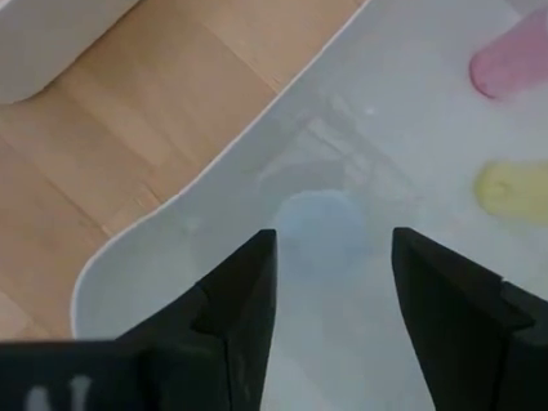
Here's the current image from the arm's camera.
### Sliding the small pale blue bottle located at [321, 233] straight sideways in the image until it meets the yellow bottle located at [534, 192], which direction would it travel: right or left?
right

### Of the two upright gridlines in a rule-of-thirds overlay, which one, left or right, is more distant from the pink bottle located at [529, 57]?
left

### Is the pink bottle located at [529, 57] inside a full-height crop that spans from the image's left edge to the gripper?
no

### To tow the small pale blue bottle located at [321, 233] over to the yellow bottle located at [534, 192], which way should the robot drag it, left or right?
right

